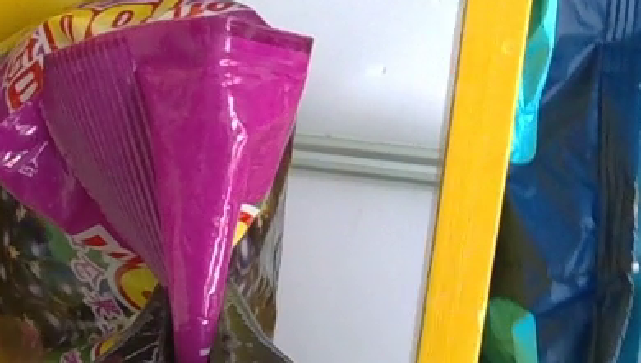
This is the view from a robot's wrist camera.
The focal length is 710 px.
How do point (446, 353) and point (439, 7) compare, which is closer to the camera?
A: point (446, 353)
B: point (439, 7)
A
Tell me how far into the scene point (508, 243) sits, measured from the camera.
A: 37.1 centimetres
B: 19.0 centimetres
B
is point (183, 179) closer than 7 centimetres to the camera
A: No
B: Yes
A
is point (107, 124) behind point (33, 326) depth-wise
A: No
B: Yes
A
